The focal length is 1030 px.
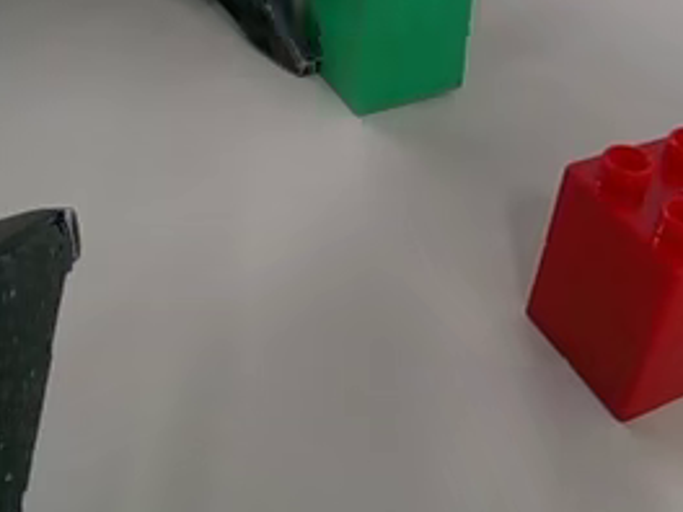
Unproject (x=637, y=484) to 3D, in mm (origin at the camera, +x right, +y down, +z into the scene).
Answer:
(53, 41, 186)

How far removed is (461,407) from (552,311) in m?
0.03

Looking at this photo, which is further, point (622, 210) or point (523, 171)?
point (523, 171)

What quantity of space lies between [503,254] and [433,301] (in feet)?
0.08

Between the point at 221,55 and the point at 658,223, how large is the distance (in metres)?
0.14

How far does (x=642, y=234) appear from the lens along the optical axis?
173 mm

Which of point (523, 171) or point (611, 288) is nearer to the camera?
point (611, 288)

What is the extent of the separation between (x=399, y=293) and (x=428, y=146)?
53 millimetres

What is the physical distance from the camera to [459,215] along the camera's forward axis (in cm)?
23.6

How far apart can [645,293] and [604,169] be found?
23 millimetres

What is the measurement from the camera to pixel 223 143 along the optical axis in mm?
247

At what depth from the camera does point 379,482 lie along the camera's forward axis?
180 mm

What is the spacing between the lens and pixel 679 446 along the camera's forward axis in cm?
19.3

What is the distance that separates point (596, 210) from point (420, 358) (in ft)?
0.15

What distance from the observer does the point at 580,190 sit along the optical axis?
0.18 m

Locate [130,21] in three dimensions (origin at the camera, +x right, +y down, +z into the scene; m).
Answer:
(-0.058, -0.065, 0.282)

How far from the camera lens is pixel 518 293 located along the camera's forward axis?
0.715 ft

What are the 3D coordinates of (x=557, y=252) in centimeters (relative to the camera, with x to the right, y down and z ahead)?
(4.1, -0.1, 19.5)

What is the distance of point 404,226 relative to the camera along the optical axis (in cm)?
23.2

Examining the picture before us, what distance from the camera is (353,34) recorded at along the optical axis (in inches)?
9.55
